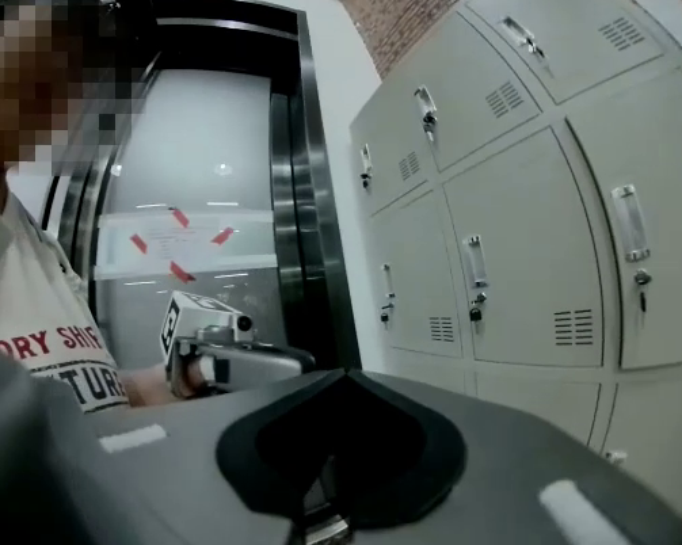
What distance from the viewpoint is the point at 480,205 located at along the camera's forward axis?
1.184ft

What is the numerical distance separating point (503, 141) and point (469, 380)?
530mm

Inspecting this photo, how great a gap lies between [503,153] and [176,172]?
1073 millimetres

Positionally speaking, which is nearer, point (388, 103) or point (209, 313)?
point (209, 313)

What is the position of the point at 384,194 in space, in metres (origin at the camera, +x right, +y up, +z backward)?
(0.138, 0.252, -0.624)

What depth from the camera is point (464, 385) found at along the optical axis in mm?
413

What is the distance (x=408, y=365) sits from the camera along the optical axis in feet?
1.907

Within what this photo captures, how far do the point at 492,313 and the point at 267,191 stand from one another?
90.5 cm

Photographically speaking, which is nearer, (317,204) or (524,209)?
(524,209)

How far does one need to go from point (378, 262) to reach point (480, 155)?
1.421ft

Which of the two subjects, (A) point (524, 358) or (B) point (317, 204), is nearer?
(A) point (524, 358)

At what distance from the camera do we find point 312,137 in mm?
705

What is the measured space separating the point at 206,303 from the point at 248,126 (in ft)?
3.349

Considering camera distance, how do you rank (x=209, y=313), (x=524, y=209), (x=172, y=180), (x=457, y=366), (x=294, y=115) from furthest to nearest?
(x=294, y=115), (x=172, y=180), (x=457, y=366), (x=524, y=209), (x=209, y=313)

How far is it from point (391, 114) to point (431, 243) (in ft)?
1.480

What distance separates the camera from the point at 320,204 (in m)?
0.676

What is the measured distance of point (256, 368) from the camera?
0.474ft

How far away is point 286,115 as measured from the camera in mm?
917

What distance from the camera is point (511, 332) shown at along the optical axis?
1.045 ft

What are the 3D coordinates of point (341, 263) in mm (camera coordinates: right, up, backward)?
(0, 29, -673)

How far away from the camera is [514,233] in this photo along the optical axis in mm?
306

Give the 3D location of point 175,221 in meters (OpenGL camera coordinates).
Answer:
(-0.623, 0.188, -0.651)

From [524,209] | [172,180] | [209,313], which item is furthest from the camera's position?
[172,180]
